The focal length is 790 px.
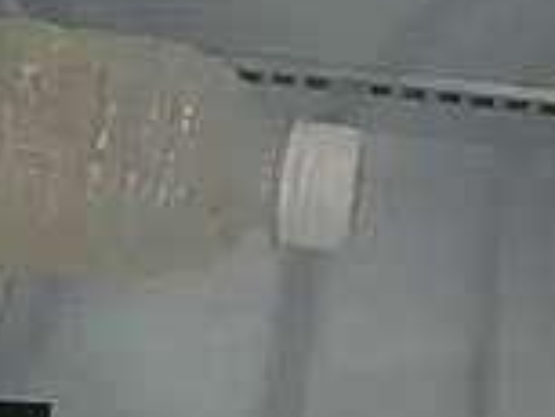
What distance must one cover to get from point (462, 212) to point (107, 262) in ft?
0.636

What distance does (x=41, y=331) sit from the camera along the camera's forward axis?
33.5cm

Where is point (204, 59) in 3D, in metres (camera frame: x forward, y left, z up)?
(0.184, 0.017, 0.035)

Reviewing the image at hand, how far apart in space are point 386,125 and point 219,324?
111 millimetres

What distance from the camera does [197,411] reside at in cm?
31.7

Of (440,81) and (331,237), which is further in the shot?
(440,81)

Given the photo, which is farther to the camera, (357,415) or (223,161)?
(357,415)

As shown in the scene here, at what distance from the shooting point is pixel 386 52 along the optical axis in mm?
305

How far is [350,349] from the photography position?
31.9 centimetres

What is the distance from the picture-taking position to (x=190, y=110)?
175mm

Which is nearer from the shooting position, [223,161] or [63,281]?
[223,161]

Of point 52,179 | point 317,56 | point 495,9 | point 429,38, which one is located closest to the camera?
point 52,179

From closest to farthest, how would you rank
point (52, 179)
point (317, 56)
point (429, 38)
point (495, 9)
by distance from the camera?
point (52, 179)
point (495, 9)
point (429, 38)
point (317, 56)

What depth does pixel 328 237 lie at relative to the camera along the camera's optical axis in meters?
0.184

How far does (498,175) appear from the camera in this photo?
0.336 m

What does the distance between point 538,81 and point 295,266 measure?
12.5 cm

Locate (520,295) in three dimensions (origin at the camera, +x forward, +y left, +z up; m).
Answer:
(0.318, -0.100, -0.035)

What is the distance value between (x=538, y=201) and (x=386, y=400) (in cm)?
10.6

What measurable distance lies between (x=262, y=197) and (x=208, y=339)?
16.1 cm

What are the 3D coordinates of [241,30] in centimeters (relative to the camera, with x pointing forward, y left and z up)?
(31.3, 1.4, 7.1)

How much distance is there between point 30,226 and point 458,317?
19.5cm

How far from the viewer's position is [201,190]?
173 mm

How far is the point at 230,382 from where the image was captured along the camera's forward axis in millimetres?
320
